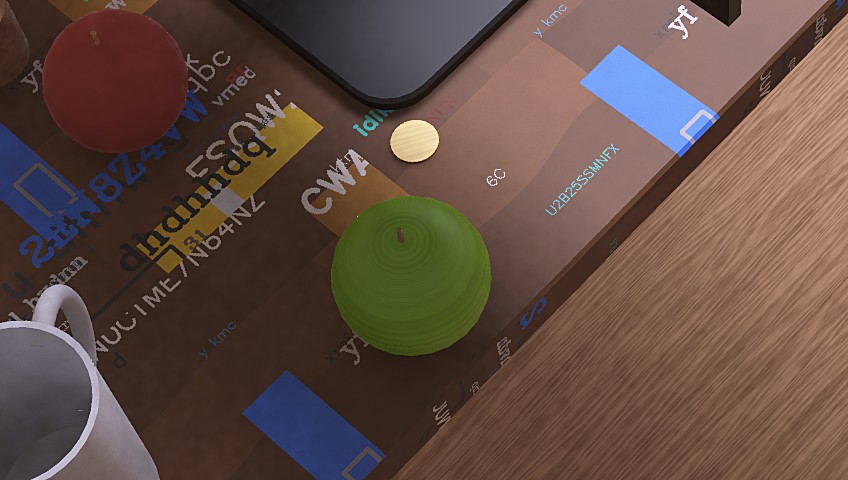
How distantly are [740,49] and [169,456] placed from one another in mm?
345

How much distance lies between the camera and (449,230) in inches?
36.02

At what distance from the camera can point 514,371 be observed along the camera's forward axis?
197.0 centimetres

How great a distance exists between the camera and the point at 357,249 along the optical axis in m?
0.915

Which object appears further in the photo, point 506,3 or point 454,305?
point 506,3

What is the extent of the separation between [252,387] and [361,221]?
0.327 ft

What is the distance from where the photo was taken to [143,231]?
1006 millimetres

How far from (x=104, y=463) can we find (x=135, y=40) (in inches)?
9.00

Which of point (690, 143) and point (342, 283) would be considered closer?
point (342, 283)

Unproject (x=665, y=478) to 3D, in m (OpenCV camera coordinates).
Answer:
(0.225, 0.222, 1.900)

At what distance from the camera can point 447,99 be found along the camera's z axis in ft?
3.353

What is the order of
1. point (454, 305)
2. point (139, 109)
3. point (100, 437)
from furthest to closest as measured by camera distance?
point (139, 109)
point (454, 305)
point (100, 437)

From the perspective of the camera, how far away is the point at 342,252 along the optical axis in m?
0.922

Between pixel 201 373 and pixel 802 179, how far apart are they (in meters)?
1.177

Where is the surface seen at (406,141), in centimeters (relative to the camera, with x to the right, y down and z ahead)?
(-0.9, -4.9, 101.1)

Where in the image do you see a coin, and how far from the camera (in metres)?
(414, 141), 1.010 metres

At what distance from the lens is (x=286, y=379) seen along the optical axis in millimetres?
959

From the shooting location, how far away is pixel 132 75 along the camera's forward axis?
3.209ft
